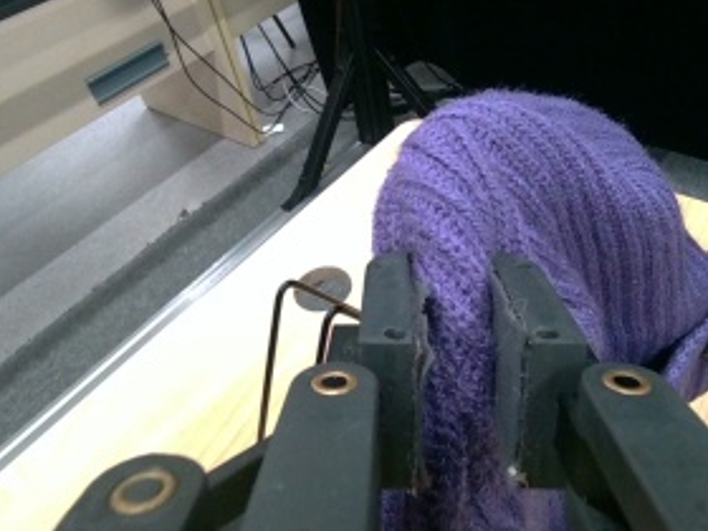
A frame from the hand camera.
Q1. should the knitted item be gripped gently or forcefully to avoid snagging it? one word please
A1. gently

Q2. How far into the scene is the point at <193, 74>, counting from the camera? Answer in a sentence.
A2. The depth of the point at <193, 74> is 1.56 m.

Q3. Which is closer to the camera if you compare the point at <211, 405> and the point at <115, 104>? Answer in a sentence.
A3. For the point at <211, 405> versus the point at <115, 104>, closer to the camera is the point at <211, 405>.

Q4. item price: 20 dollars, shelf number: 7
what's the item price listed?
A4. 20 dollars

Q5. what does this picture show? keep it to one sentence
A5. a dark gripper with two jaws is around part of a purple knitted item over a light wooden table.

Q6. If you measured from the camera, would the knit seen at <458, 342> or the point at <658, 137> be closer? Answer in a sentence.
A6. Of the knit seen at <458, 342> and the point at <658, 137>, the lower depth value goes to the knit seen at <458, 342>.

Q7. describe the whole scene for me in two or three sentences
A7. a purple ribbed knit item is bunched up between the dark jaws of a gripper, above a light wood tabletop with a round grommet in it. a bent dark wire or rod sticks up beside the gripper. behind the table there's a grey carpeted step, black stand legs, some loose cables and pale wooden furniture.

